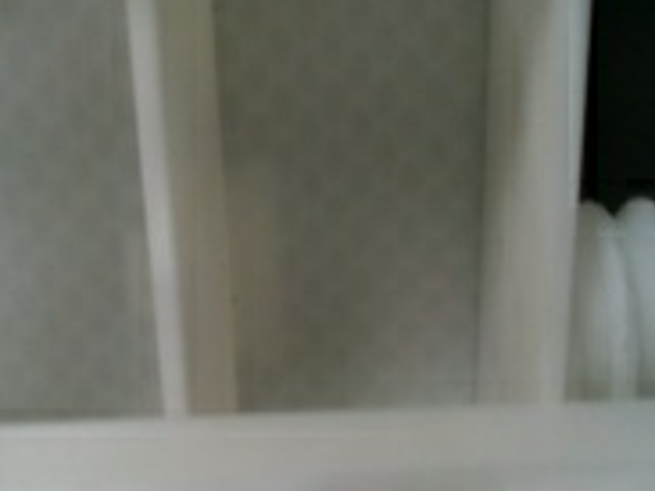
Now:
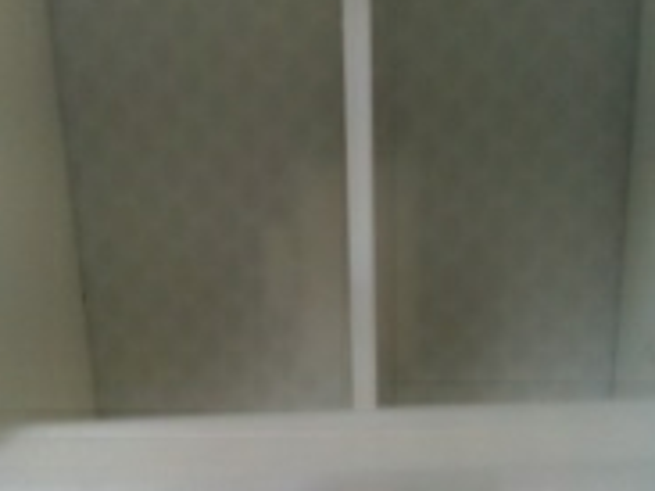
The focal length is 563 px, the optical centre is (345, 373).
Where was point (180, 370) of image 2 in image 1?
[50, 382]
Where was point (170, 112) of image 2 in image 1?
[27, 129]
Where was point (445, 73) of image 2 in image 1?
[296, 87]
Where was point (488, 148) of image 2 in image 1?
[343, 161]
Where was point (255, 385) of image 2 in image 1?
[126, 395]
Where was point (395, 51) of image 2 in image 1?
[246, 66]
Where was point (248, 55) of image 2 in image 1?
[101, 71]
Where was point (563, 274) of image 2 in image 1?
[423, 283]
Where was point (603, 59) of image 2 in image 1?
[450, 72]
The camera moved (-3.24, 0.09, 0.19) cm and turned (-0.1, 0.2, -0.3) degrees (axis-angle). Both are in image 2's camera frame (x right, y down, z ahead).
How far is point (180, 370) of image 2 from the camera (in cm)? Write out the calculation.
In image 1: (50, 382)
Lens distortion: small
Without the rotation = (50, 382) rotated by (0.1, -0.2, 0.3) degrees = (47, 379)
Parallax in x = 47 - 180 = -133 px
Pixels from centre = 47 - 345 = -298 px
Depth = (focal length · move right - pixels from centre · move ahead) / parallax = (563 · (-3.24) - (-298) · 0.19) / (-133) = (-1824.12 - (-56.62)) / (-133) = -1767.5 / (-133) = 13.3 cm
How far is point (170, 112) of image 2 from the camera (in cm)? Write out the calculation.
In image 1: (27, 129)
Lens distortion: small, but non-square pixels can throw off triangulation
Depth ≈ 12.3 cm
